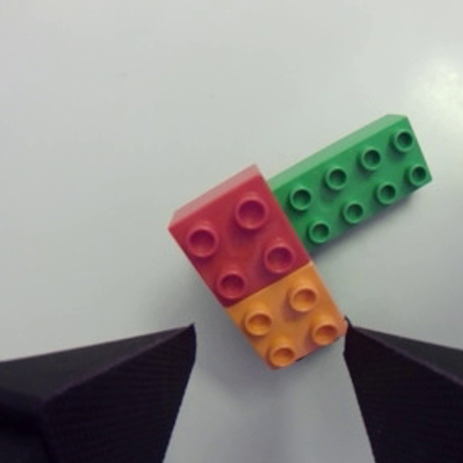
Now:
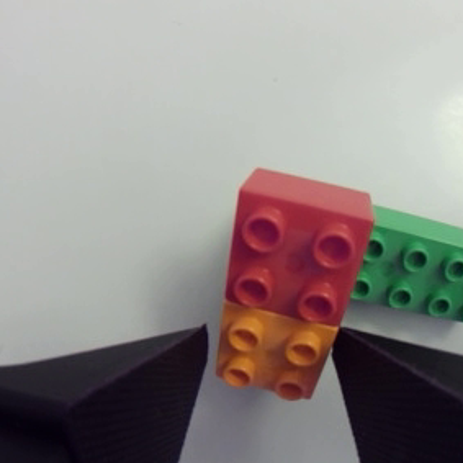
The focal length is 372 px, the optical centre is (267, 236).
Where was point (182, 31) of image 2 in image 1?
[129, 80]
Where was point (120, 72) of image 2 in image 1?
[87, 128]
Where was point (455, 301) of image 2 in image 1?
moved
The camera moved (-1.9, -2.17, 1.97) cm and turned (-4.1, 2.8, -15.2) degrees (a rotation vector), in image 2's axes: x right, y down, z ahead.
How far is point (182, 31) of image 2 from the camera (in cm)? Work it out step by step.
Same point in image 1: (129, 80)
Lens distortion: too large to triangulate
Depth by eye ≈ 16.6 cm
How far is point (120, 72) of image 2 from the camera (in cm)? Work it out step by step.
Same point in image 1: (87, 128)
Lens distortion: too large to triangulate
Depth by eye ≈ 16.7 cm
